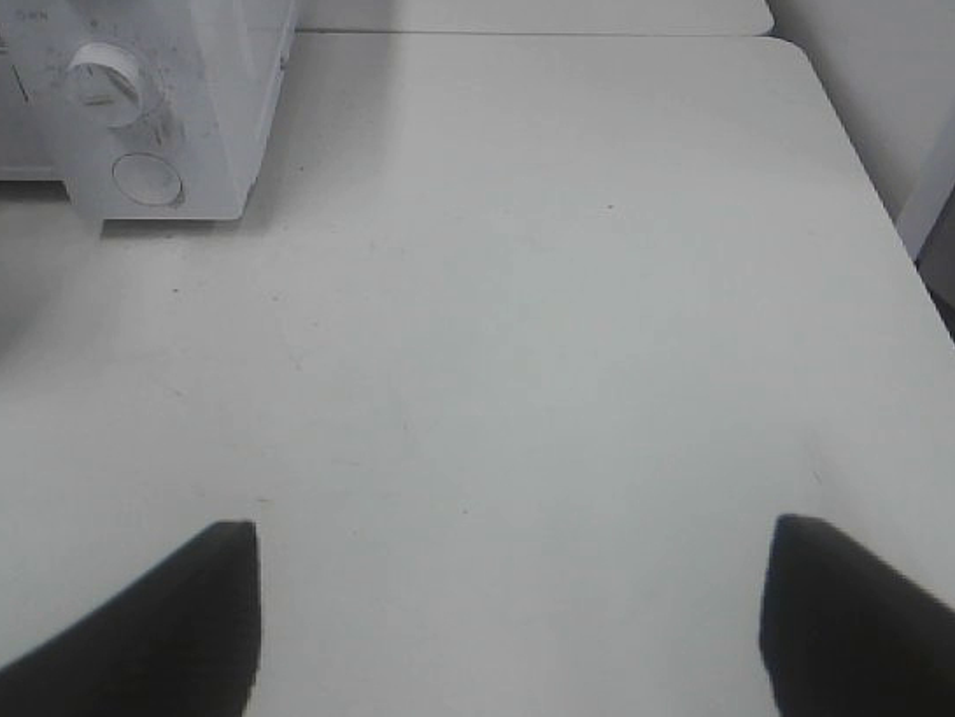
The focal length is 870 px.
[request] Which edge of the photo, left or right, is the white knob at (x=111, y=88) nearer to?
a. left
b. right
[reply] a
[request] If the round button at (x=146, y=177) had to be moved to sit on the centre marker, should it go right or left?
a. right
b. left
[reply] a
[request] Going by the picture, should the white knob be shifted right or left to make it less off-centre?
a. right
b. left
[reply] a
[request] After a horizontal flip of this photo, the round button at (x=146, y=177) would be on which side of the gripper: left or right?
a. left
b. right
[reply] b
